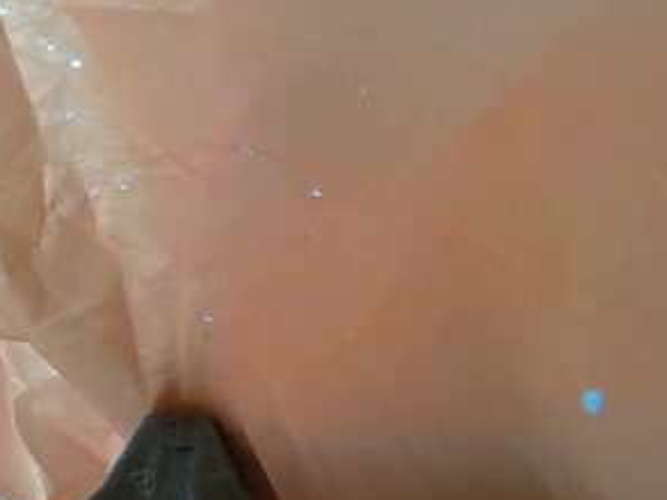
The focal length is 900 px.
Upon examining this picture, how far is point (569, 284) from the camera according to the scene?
6.8 centimetres

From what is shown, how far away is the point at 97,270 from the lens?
0.131 meters

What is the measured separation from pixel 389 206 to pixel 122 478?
50 mm

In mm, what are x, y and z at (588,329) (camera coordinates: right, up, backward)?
(18, -6, -67)

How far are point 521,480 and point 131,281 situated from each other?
7.0 centimetres

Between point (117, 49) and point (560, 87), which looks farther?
point (117, 49)

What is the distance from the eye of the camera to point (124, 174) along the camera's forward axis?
0.387ft

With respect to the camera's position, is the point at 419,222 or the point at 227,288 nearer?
the point at 419,222

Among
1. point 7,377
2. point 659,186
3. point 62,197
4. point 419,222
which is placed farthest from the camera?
point 7,377

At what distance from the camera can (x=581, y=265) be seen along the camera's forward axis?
0.067 metres

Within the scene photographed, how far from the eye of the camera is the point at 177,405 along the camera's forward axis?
13.7cm

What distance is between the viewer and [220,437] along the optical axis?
5.02 inches

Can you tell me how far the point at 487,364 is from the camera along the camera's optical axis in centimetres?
7.7

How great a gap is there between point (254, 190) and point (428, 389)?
3.0 centimetres

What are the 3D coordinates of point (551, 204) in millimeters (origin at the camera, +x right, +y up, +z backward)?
(16, 3, -68)

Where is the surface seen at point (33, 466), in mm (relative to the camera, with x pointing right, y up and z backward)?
(-58, -42, -166)

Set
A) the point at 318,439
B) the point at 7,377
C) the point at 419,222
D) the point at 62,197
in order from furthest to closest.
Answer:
1. the point at 7,377
2. the point at 62,197
3. the point at 318,439
4. the point at 419,222

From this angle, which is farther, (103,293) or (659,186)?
(103,293)

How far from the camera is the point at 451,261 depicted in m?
0.078

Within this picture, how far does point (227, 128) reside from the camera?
98 millimetres

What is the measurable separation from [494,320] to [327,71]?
0.088ft

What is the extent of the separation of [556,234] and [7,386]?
128 millimetres
